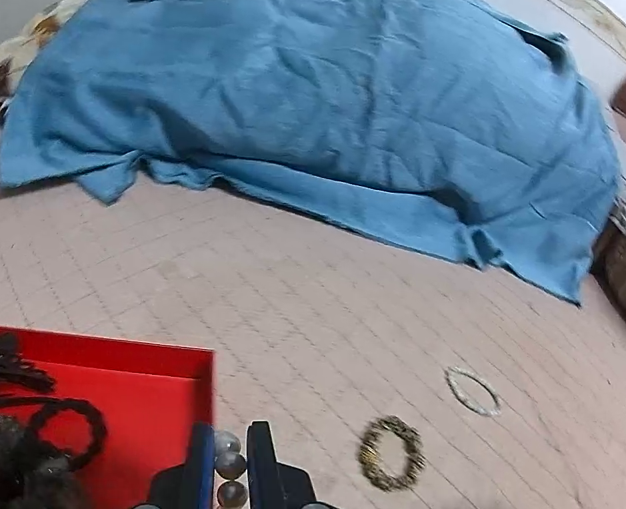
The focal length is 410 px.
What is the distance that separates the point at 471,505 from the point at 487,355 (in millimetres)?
188

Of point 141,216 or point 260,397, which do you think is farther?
point 141,216

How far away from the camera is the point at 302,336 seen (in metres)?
0.364

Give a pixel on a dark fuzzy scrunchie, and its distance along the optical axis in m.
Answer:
(1, 481), 0.140 m

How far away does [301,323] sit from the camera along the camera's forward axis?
0.377 meters

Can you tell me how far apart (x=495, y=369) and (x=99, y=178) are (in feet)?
1.681

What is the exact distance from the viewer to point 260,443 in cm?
10.3

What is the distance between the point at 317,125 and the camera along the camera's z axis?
523 mm

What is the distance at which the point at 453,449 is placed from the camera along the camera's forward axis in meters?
0.313

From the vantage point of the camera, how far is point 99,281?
342mm

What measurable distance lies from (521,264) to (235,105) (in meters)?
0.496

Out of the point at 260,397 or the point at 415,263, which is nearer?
the point at 260,397

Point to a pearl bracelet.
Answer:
(228,494)

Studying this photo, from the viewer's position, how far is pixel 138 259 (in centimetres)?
38.0

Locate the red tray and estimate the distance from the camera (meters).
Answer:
(128, 394), 0.259 meters

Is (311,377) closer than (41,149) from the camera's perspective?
Yes

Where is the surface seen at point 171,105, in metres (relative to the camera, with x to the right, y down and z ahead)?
(-0.171, -0.198, 0.479)

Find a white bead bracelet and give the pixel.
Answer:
[474,391]

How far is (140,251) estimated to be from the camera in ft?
1.284

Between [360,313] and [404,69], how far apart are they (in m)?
0.342

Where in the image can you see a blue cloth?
(301,101)

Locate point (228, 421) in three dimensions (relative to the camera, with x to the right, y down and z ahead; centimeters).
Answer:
(-5.9, 12.0, 27.2)

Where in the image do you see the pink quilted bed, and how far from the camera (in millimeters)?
(235, 294), 381 millimeters
